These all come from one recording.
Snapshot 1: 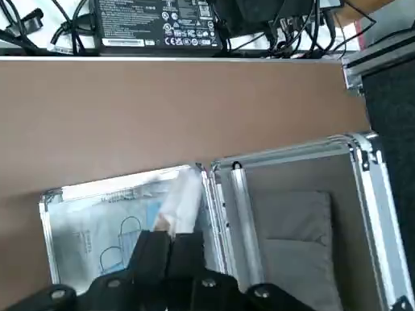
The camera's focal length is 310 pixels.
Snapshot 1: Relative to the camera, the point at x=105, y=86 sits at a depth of 40.7 cm.
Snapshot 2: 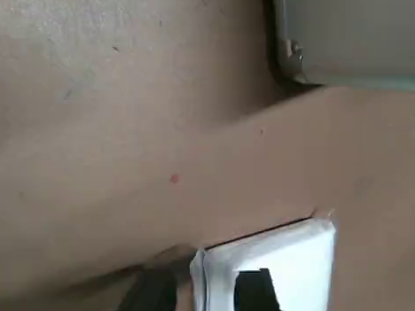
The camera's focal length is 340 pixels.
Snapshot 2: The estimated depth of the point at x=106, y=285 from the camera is 16.1 cm.
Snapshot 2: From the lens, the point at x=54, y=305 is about 15.0 cm away.
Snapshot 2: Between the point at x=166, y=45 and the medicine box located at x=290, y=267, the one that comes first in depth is the point at x=166, y=45.
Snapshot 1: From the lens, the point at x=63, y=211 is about 27.5 cm away.
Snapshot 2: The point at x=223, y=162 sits 18.3 cm from the camera.
